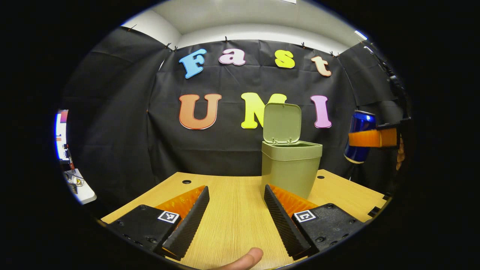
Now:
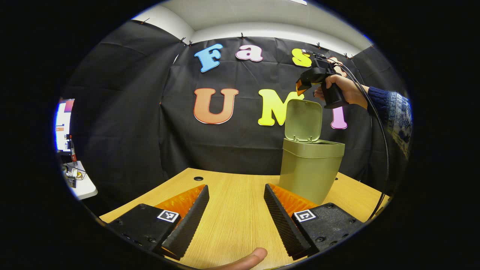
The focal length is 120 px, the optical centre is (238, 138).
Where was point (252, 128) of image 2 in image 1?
[236, 132]
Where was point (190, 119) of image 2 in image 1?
[176, 125]
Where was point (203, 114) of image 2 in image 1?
[188, 120]
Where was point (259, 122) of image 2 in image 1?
[242, 125]
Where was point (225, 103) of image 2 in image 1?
[208, 108]
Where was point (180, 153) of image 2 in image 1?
[169, 158]
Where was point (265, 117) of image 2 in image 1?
[248, 121]
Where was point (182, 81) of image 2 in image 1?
[168, 88]
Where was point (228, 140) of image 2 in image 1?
[213, 144]
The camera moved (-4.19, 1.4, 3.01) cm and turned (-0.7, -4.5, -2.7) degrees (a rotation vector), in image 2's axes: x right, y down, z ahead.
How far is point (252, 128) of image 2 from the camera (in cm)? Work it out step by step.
In image 1: (236, 132)
Lens distortion: small
Without the rotation = (236, 132) rotated by (0.7, 4.5, 2.7) degrees = (246, 131)
Parallax in x = 246 - 252 = -6 px, too small to triangulate
Depth by eye: about 75.7 cm
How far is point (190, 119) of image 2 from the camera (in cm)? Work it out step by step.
In image 1: (176, 125)
Lens distortion: too large to triangulate
Depth by eye: about 73.0 cm
